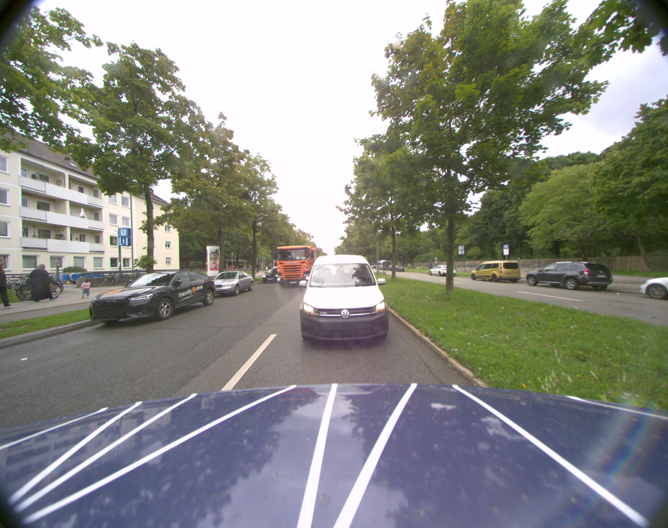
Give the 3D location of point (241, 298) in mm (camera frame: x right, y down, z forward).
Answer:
(-5142, 1730, 12813)

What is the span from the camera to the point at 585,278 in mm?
13092

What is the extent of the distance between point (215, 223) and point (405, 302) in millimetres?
14053

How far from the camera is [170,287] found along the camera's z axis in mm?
7828

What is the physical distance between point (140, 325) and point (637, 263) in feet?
147

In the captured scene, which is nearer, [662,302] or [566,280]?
[662,302]

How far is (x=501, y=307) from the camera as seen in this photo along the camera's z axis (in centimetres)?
744

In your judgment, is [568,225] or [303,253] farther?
[568,225]

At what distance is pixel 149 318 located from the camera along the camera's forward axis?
684 cm

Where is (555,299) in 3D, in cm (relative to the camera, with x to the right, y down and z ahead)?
(961, 145, 1026)

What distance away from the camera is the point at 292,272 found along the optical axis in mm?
16577

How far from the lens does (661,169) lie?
1303 cm

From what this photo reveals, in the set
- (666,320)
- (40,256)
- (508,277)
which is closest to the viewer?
(666,320)

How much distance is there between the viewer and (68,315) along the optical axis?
27.9ft

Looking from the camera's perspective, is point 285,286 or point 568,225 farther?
point 568,225

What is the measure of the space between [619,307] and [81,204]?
45847 millimetres

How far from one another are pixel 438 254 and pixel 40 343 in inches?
2857

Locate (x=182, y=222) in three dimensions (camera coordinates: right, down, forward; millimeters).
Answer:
(-10060, -2905, 15441)

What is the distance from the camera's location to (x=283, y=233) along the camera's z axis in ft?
88.4

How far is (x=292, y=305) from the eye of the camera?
9.90 metres

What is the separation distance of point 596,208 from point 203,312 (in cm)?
2409

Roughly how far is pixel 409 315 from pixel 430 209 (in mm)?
4607

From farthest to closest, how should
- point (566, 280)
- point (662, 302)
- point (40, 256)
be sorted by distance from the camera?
point (40, 256) → point (566, 280) → point (662, 302)
